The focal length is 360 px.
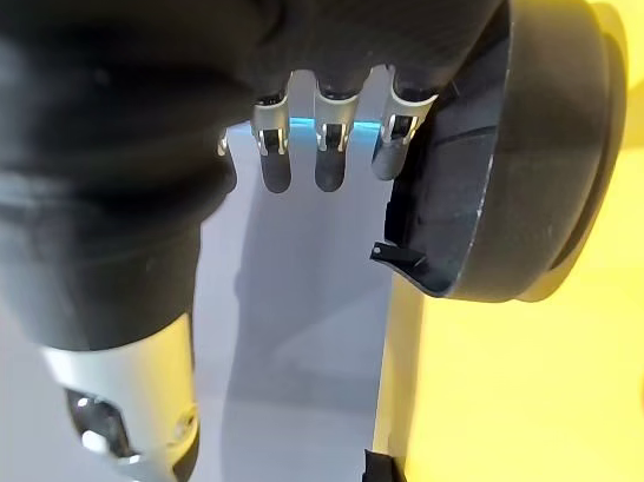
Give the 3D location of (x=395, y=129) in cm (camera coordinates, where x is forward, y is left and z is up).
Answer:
(14.8, -3.0, 4.6)

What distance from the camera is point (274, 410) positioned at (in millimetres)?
797

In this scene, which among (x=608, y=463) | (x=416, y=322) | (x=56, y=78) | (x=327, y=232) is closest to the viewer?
(x=56, y=78)

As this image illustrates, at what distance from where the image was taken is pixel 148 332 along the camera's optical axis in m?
0.077

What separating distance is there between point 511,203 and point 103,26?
173 millimetres

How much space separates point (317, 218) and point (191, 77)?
724 millimetres

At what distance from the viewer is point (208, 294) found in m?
0.792

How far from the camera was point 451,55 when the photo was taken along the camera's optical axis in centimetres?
7.9

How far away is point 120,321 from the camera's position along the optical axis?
72 millimetres

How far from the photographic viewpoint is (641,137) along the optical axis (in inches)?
6.14

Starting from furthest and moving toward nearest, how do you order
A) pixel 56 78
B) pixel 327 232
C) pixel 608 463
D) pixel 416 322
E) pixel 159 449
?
1. pixel 327 232
2. pixel 416 322
3. pixel 608 463
4. pixel 159 449
5. pixel 56 78

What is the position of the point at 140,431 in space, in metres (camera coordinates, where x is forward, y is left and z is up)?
(0.093, 0.049, -0.051)

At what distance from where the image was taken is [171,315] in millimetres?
79

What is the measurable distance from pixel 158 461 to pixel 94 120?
0.097 meters

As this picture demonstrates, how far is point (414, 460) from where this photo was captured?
14.34 inches

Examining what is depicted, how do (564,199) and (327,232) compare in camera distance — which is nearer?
(564,199)

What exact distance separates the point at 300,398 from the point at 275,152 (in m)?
0.743

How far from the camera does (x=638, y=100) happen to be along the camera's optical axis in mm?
159

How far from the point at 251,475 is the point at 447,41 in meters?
0.952

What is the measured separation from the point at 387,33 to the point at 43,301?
81 millimetres

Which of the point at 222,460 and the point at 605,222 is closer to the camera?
the point at 605,222

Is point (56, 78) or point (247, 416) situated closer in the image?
point (56, 78)

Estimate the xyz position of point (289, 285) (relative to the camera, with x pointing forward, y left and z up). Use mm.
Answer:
(783, 73, -100)
